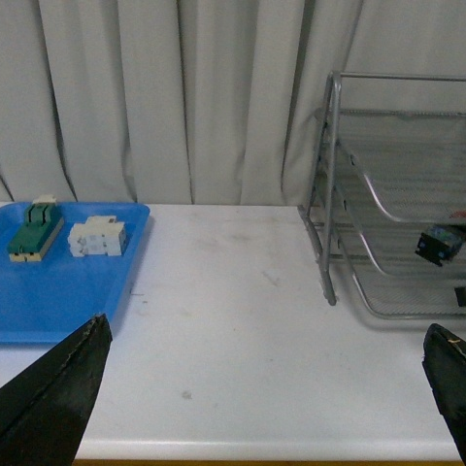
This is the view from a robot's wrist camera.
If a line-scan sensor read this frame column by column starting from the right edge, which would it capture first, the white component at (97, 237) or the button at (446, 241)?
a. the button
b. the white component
a
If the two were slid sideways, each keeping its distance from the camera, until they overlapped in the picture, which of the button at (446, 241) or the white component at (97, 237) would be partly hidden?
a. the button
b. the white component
b
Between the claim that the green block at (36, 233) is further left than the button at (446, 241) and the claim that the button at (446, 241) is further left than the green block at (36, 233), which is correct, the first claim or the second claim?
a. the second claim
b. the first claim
b
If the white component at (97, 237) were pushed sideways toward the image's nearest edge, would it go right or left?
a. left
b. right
a
